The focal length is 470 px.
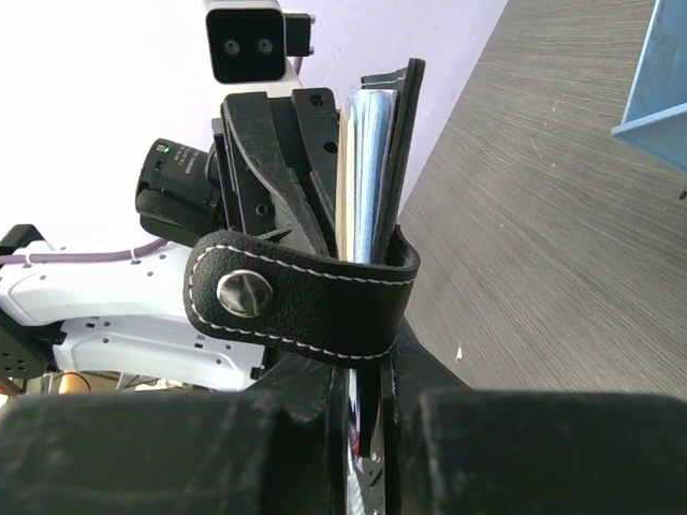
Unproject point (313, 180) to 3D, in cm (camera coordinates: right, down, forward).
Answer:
(-1.3, -3.6, 22.0)

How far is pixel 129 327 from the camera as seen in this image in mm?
469

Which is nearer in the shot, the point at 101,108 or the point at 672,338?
the point at 672,338

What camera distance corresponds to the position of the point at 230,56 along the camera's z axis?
262 millimetres

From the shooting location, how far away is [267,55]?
26.6 centimetres

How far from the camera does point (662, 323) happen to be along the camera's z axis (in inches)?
9.64

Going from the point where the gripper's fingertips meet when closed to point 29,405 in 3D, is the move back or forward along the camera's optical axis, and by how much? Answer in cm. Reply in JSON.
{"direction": "back", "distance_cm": 11.3}

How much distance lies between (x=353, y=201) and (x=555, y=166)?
34.2 centimetres

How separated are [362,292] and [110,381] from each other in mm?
509

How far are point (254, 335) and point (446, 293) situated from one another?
42.5 centimetres

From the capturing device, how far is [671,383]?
229mm

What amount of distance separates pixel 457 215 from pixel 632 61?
0.231 meters

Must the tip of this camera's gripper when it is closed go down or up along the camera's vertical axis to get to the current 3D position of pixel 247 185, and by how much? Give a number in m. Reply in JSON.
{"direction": "up", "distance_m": 0.055}

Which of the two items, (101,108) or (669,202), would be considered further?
(101,108)

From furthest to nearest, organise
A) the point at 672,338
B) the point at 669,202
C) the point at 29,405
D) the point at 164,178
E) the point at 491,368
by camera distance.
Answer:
the point at 491,368, the point at 164,178, the point at 669,202, the point at 672,338, the point at 29,405

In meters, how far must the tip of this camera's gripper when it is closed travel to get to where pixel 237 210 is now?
0.137

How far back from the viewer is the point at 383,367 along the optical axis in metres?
0.089

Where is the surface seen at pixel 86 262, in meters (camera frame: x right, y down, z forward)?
(-0.215, 0.004, 0.405)

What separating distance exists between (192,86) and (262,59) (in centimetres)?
45.4

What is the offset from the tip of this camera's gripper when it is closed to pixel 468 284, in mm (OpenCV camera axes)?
(116, 10, 301)

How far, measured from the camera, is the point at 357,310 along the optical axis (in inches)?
3.20

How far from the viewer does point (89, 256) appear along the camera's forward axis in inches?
16.00

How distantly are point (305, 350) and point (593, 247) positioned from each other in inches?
11.55

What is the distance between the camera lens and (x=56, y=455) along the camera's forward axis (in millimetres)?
33

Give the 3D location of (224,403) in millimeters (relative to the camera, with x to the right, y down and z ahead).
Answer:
(-9, 11, 34)

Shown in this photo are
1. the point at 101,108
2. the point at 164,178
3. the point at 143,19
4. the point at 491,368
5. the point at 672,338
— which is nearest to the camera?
the point at 672,338

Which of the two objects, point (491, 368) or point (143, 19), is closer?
point (491, 368)
